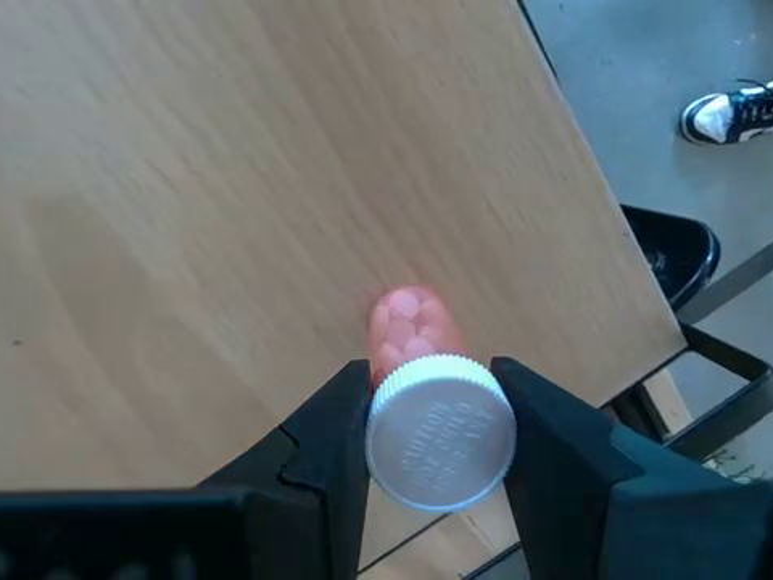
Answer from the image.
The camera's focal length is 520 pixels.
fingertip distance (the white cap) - 0.9 inches
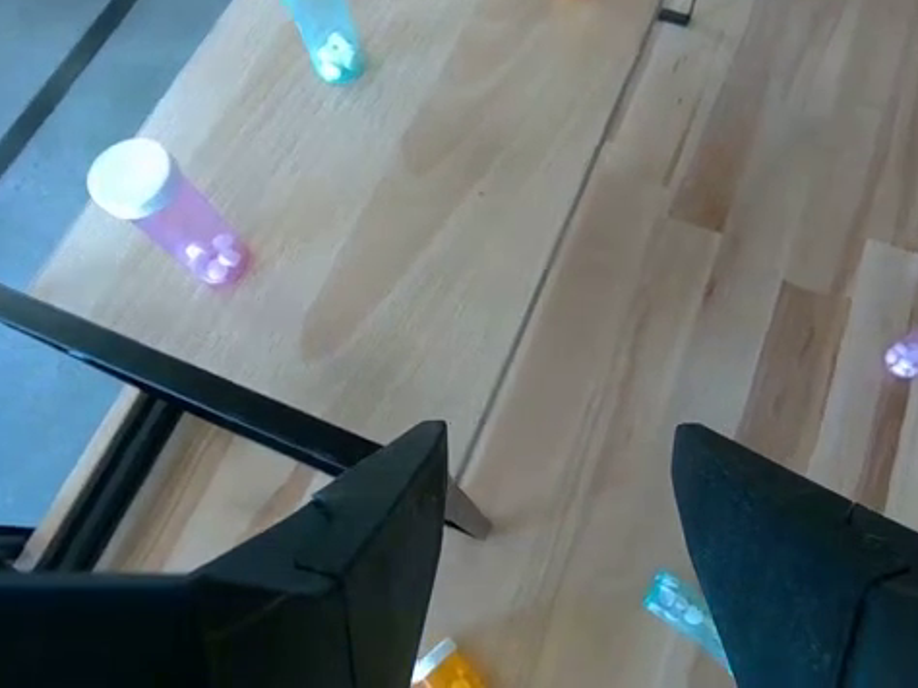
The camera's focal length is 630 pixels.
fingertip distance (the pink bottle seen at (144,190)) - 6.4 inches
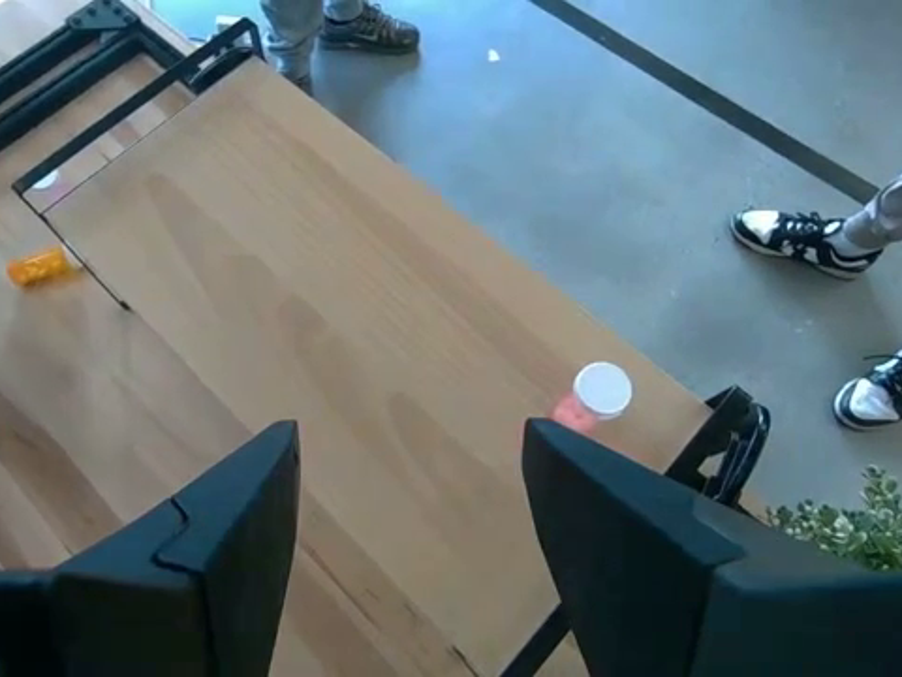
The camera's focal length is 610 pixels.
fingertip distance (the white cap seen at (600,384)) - 8.3 inches
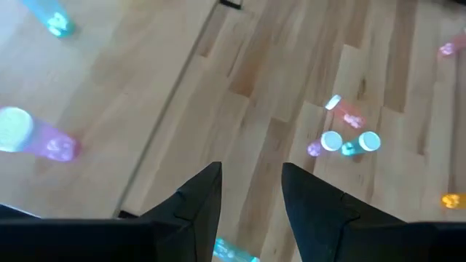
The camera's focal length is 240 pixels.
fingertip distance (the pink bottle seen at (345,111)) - 13.6 inches
